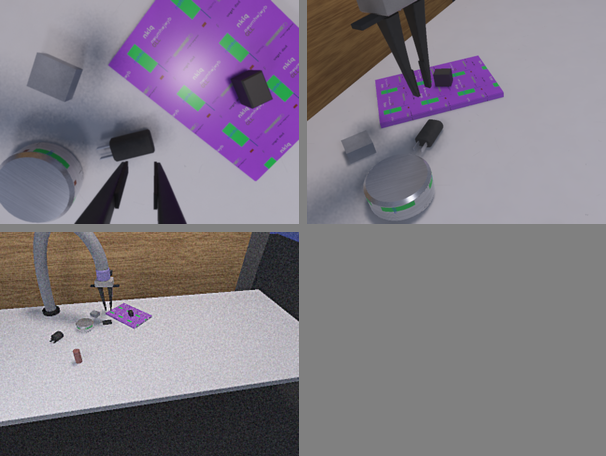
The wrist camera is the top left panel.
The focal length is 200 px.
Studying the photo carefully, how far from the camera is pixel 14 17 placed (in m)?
0.203

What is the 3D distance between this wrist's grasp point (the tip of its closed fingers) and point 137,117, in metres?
0.078

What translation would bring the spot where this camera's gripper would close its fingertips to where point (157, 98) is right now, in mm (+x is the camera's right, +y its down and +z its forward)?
(15, -58, 53)

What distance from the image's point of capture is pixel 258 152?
0.735 feet

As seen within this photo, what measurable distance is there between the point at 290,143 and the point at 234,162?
64mm

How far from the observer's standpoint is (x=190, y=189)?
0.246 m

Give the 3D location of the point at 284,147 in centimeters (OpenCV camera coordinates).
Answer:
(15.0, 4.0, 22.3)

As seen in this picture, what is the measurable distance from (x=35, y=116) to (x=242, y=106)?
0.752 feet

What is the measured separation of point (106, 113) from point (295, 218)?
0.273m

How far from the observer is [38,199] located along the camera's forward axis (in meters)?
0.210

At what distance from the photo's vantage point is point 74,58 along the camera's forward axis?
21.2 centimetres

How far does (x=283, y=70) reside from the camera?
0.670 feet

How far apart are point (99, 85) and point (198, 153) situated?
13.8 cm

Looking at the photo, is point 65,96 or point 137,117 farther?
point 137,117

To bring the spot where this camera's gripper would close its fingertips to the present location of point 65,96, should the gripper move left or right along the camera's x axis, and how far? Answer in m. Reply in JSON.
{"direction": "left", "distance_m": 0.078}

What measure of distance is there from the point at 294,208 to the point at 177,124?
0.612 feet

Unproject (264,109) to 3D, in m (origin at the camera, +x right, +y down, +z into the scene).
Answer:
(0.123, -0.003, 0.213)

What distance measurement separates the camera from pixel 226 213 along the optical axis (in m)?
0.254

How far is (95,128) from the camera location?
22.9 centimetres

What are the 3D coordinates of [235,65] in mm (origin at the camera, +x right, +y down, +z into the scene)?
(88, -47, 203)

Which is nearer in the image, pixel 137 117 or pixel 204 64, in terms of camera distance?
pixel 204 64

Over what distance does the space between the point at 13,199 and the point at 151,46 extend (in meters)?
0.214

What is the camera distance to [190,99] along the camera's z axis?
0.211m
